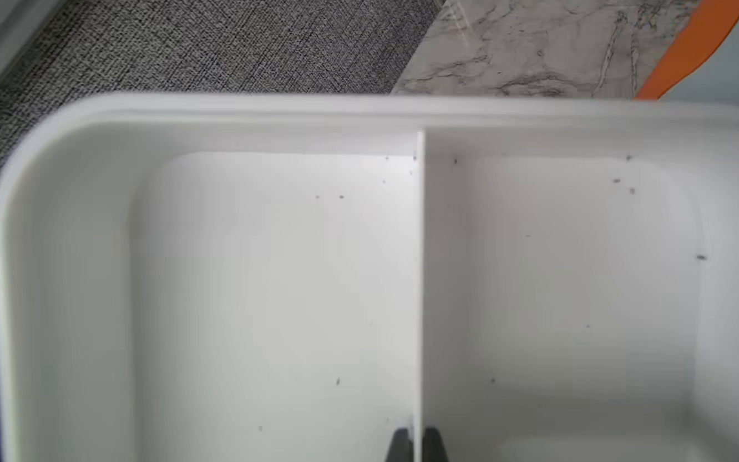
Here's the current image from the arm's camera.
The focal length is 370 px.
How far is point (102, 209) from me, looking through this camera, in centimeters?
approximately 9.8 cm
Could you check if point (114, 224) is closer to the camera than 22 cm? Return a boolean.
true
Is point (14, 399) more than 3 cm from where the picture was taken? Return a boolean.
true
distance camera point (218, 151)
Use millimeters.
approximately 102 mm
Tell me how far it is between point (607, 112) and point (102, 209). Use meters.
approximately 0.114 m
